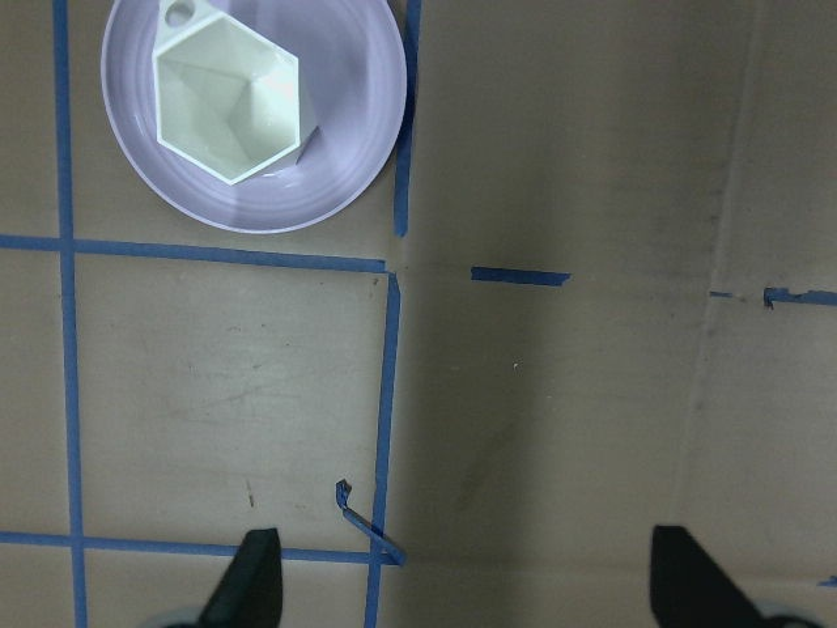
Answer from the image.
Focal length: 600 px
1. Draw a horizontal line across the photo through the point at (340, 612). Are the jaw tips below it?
No.
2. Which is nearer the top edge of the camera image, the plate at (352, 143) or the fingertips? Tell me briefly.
The plate at (352, 143) is closer to the top edge than the fingertips.
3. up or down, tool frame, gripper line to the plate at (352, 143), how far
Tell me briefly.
Target offset 14.9 centimeters up.
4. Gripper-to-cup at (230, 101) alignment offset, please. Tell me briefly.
Approximately 14.4 centimeters left and 17.7 centimeters up.
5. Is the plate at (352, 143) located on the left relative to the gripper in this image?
yes
